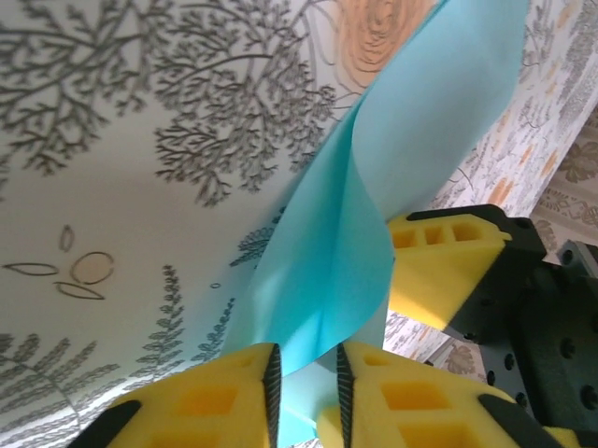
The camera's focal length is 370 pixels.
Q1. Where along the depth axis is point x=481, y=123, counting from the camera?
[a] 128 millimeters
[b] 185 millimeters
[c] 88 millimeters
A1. b

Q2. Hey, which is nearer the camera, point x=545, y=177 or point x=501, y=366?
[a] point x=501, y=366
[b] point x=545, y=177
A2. a

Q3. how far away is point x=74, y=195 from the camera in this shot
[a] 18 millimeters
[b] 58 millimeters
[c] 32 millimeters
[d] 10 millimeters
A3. b

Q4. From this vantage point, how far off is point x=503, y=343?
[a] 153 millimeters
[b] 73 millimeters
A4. a

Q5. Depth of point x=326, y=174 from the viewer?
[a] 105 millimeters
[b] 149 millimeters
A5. a

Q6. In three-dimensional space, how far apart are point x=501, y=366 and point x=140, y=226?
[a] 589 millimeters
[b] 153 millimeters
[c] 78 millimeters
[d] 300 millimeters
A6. b

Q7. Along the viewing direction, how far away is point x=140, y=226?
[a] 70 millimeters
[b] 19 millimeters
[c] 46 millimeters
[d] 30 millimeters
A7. a

